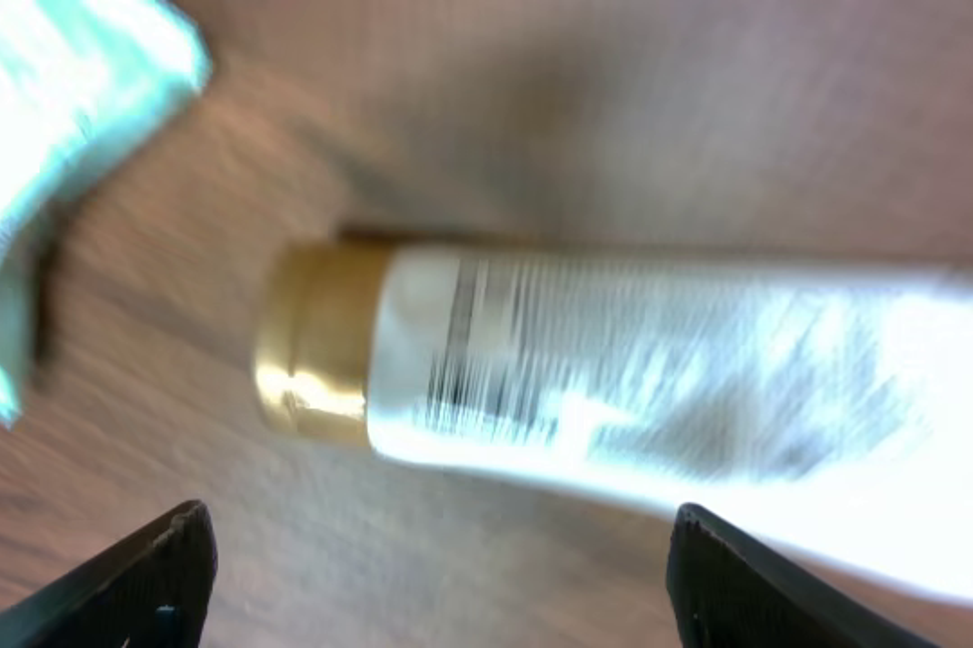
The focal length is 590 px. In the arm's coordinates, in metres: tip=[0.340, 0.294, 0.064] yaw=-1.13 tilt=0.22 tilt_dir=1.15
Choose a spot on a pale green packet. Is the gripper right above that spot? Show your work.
Pale green packet: at (24, 89)
Where the gripper would land: (451, 476)
Error right in the picture ≈ -0.102 m
Error up in the picture ≈ 0.076 m
Picture right, in the arm's axes = (cos(yaw), sin(yaw)) = (cos(-1.13), sin(-1.13)) = (0.427, -0.904)
Picture up, in the arm's axes = (-sin(yaw), cos(yaw)) = (0.904, 0.427)
Move = error right × picture right + error up × picture up = -0.102 × (0.427, -0.904) + 0.076 × (0.904, 0.427) = (0.025, 0.125) m
New position = tip + move = (0.340, 0.294) + (0.025, 0.125) = (0.365, 0.419) m
Distance to move = √(0.025² + 0.125²) = 0.127 m
Lined up (within 0.02 m)? 0.127 ≥ 0.02, so no
